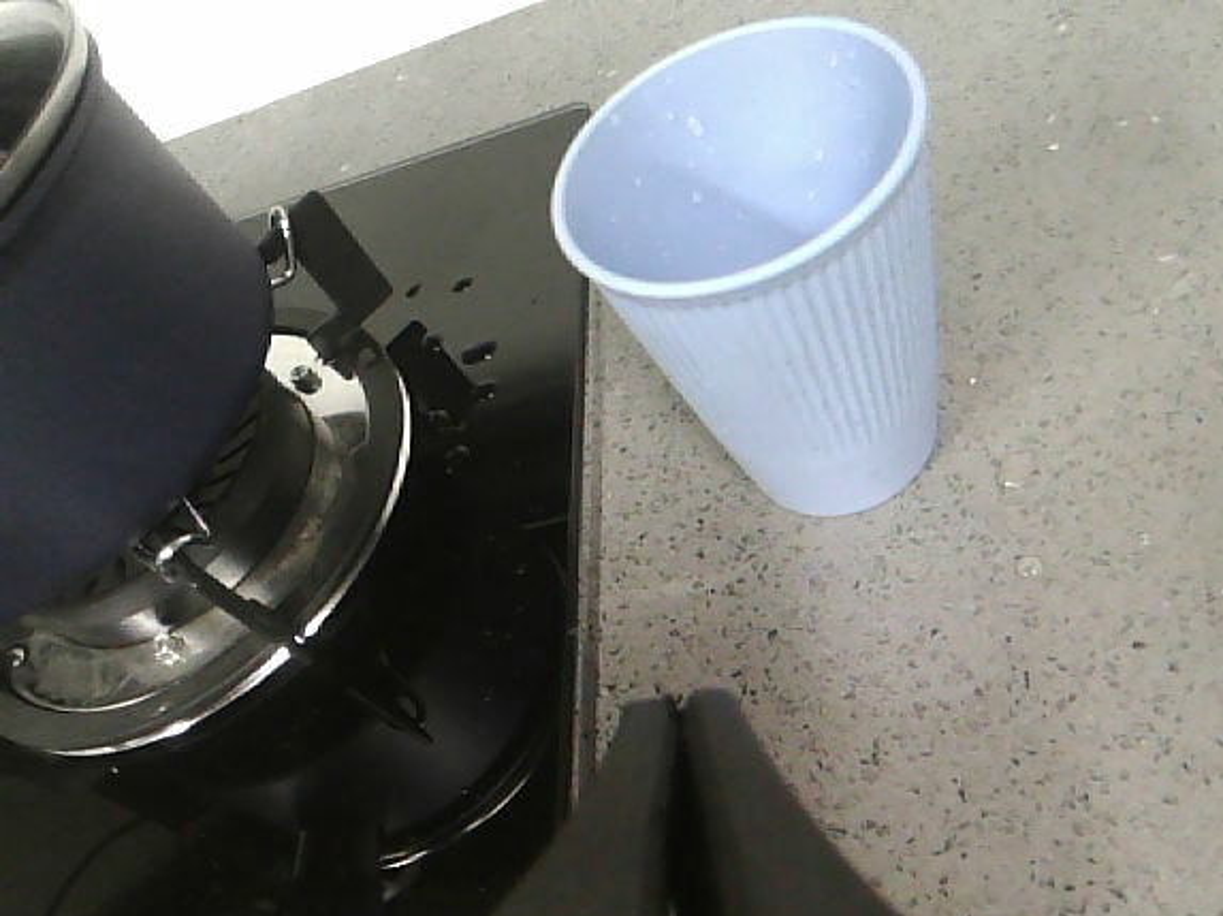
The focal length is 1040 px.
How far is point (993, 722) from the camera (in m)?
0.244
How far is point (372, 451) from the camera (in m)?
0.351
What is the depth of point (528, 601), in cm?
30.4
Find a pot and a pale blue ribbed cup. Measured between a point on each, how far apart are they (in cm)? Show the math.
Pot: at (105, 323), depth ≈ 25.2 cm
Pale blue ribbed cup: at (782, 278), depth ≈ 20.4 cm
Offset across the image ≈ 15.8 cm
Depth offset = 25.2 - 20.4 = 4.8 cm
Distance = sqrt(offset across the image^2 + depth offset^2) = sqrt(15.8^2 + 4.8^2) = 16.5 cm
